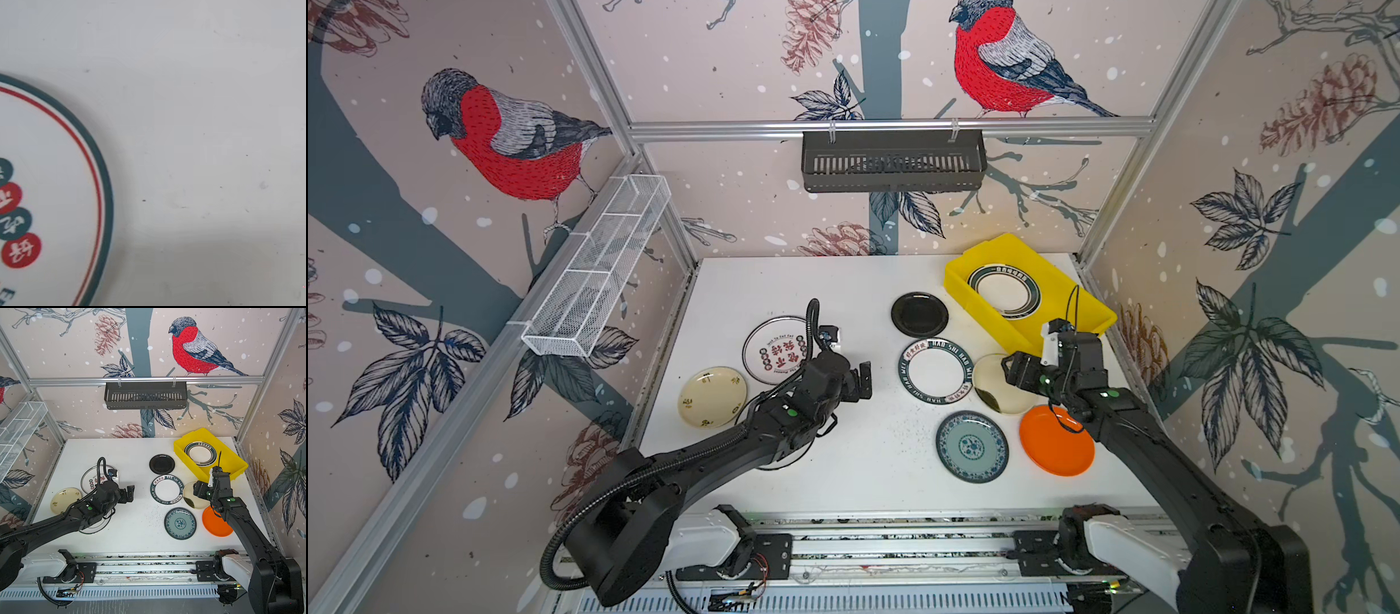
farther item, the spot at pixel [221, 252] vs the spot at pixel [228, 36]: the spot at pixel [228, 36]
the spot at pixel [186, 135] ↔ the spot at pixel [103, 37] distance: 100 mm
the spot at pixel [252, 61] camera distance: 319 mm
the spot at pixel [186, 135] vs the spot at pixel [31, 268] depth delta: 44 mm
